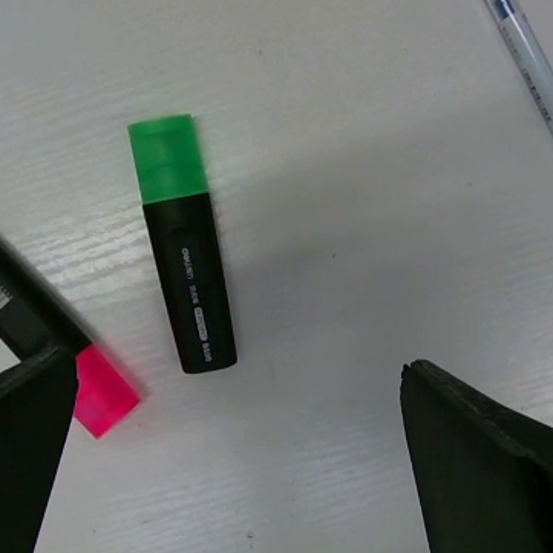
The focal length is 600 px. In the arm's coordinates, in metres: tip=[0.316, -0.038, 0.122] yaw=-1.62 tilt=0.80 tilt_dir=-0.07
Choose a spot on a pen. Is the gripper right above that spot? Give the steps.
Pen: pixel (515, 28)
Going straight down, the gripper lands at: (240, 319)
Offset right in the picture ≈ 0.111 m
Offset up in the picture ≈ 0.121 m
Picture right, in the arm's axes = (cos(yaw), sin(yaw)) = (cos(-1.62), sin(-1.62)) = (-0.049, -0.999)
Picture up, in the arm's axes = (-sin(yaw), cos(yaw)) = (0.999, -0.049)
Move = offset right × picture right + offset up × picture up = 0.111 × (-0.049, -0.999) + 0.121 × (0.999, -0.049) = (0.115, -0.117) m
Target = tip + move = (0.316, -0.038) + (0.115, -0.117) = (0.431, -0.155) m
Length of the move = √(0.115² + (-0.117)²) = 0.164 m
Lined up (within 0.02 m)? 0.164 ≥ 0.02, so no
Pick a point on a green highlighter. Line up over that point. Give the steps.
Green highlighter: pixel (178, 212)
Going straight down, the gripper lands at: (240, 319)
Offset right in the picture ≈ -0.025 m
Offset up in the picture ≈ 0.045 m
Picture right, in the arm's axes = (cos(yaw), sin(yaw)) = (cos(-1.62), sin(-1.62)) = (-0.049, -0.999)
Picture up, in the arm's axes = (-sin(yaw), cos(yaw)) = (0.999, -0.049)
Move = offset right × picture right + offset up × picture up = -0.025 × (-0.049, -0.999) + 0.045 × (0.999, -0.049) = (0.046, 0.023) m
Target = tip + move = (0.316, -0.038) + (0.046, 0.023) = (0.362, -0.015) m
Length of the move = √(0.046² + 0.023²) = 0.051 m
Lined up before the move (within 0.02 m)? 0.051 ≥ 0.02, so no
